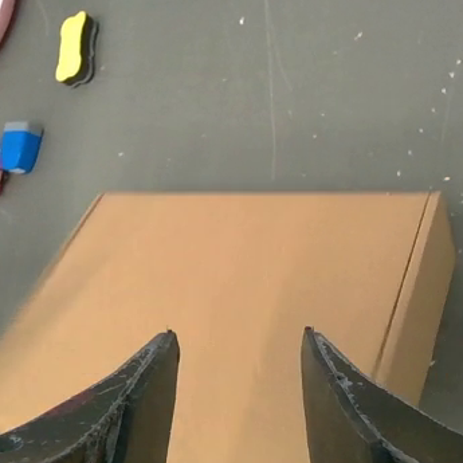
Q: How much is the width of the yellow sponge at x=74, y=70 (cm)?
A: Somewhere near 3.5 centimetres.
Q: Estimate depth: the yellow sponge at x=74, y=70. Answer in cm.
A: I'd estimate 52.1 centimetres.
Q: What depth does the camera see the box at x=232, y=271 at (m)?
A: Roughly 0.288 metres.
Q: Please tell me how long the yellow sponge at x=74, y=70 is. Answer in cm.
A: Around 7.6 centimetres, longest side.
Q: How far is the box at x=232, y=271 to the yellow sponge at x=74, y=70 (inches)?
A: Close to 13.8 inches.
